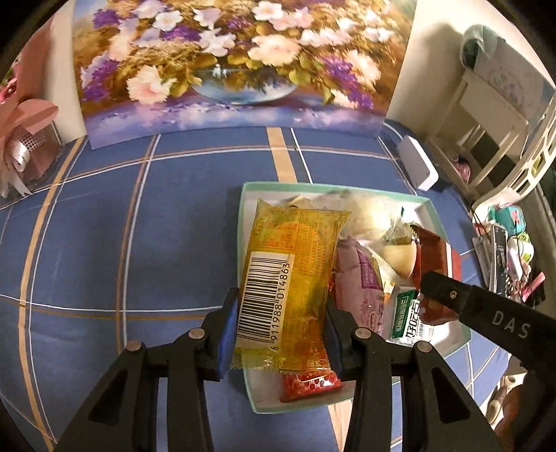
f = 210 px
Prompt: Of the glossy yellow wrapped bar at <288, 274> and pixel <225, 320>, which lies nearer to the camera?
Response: Pixel <225, 320>.

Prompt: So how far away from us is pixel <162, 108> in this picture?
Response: Approx. 0.269 metres.

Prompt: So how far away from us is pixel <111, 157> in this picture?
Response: Approx. 0.269 metres.

